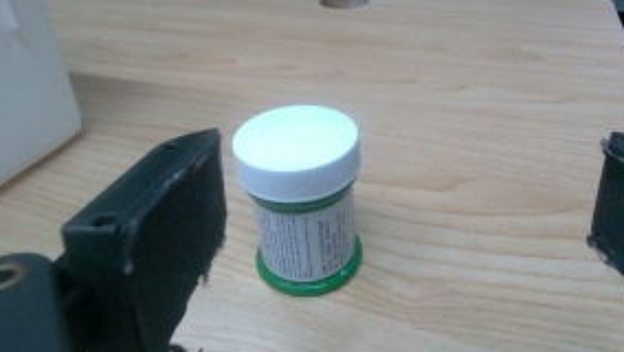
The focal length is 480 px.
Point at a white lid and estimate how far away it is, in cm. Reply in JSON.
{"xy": [295, 141], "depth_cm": 15.1}
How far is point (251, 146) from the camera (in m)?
0.15
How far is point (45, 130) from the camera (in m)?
0.24
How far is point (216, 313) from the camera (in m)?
0.16
